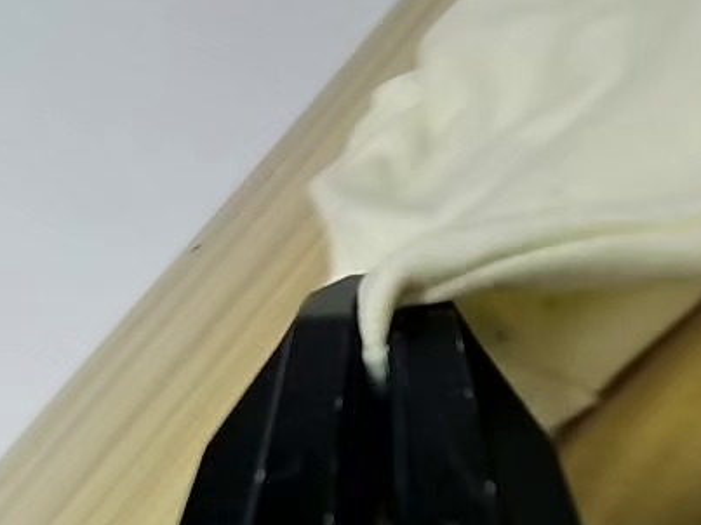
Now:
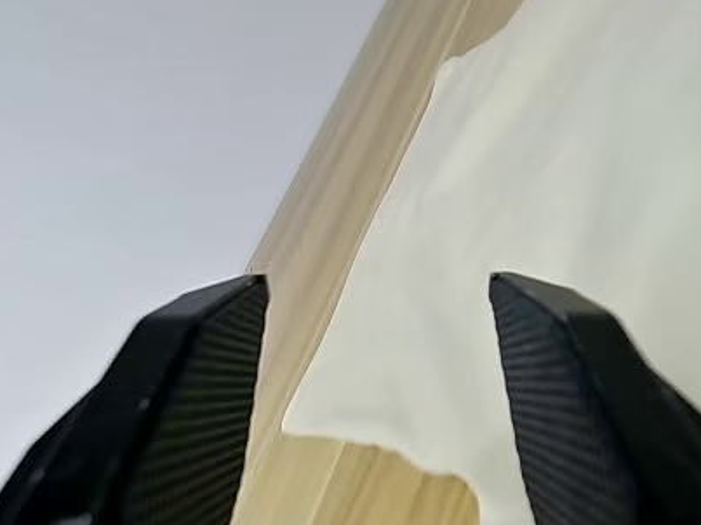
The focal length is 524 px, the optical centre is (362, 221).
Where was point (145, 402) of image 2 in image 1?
on the gripper
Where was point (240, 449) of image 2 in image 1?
on the gripper
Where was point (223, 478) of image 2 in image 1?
on the gripper
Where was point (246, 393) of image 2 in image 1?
on the gripper
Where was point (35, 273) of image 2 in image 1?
[30, 83]
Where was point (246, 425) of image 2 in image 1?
on the gripper
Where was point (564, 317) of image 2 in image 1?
on the gripper
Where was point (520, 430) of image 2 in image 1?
on the gripper
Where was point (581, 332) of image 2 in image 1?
on the gripper
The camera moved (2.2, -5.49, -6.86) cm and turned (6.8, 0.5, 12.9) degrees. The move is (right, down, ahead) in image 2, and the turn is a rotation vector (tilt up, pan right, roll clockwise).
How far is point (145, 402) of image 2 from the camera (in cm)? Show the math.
In image 1: it moves with the camera, so can't triangulate
Depth ≈ 6.0 cm
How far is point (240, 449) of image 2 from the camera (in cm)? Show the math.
In image 1: it moves with the camera, so can't triangulate
Depth ≈ 8.4 cm
